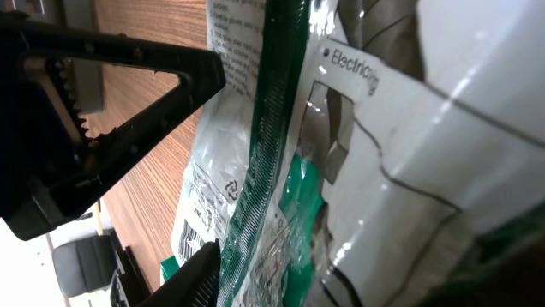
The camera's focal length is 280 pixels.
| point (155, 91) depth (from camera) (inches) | 8 |
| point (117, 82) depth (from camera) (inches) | 11 |
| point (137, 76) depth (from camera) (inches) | 9 |
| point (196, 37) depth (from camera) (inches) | 5 |
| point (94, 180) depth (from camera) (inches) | 4 |
